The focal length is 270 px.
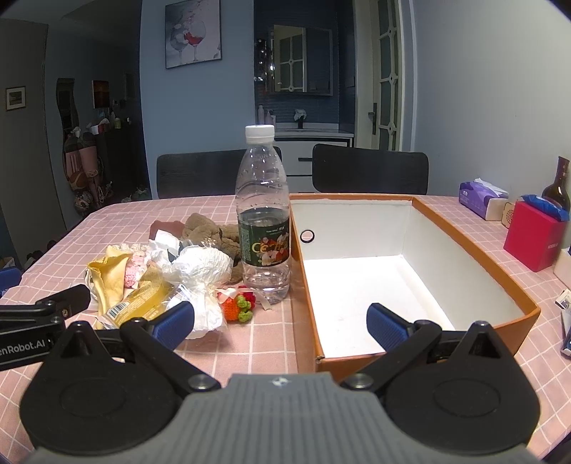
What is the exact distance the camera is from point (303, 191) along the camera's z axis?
7.046 feet

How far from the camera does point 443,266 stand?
31.6 cm

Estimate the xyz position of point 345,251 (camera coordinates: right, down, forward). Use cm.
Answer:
(10.3, 1.6, 42.9)

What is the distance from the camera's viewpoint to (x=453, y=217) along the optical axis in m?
0.61

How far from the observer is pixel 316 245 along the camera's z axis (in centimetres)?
42.0

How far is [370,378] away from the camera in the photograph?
6.1cm

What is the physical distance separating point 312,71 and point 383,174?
73.15 inches

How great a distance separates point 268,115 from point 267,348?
2.30 meters

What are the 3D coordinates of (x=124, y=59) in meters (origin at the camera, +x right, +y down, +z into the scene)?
(-2.249, -2.599, 2.657)

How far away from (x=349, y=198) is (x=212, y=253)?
8.50 inches

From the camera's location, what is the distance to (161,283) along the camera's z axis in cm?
31.9

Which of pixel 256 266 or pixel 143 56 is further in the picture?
pixel 143 56

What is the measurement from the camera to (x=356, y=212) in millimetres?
398

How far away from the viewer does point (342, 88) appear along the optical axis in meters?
2.08

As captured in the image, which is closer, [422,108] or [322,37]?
[422,108]

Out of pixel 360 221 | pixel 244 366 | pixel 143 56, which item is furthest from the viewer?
pixel 143 56

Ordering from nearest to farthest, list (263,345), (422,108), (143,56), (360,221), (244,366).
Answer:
(244,366) < (263,345) < (360,221) < (422,108) < (143,56)

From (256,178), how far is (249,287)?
137mm

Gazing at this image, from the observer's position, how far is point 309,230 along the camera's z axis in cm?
40.6

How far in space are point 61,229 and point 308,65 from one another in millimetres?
2858

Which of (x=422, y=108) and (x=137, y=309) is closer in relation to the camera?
(x=137, y=309)

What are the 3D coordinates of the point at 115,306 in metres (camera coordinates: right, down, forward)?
(-0.210, 0.082, 0.286)

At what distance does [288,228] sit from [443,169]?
0.93 meters
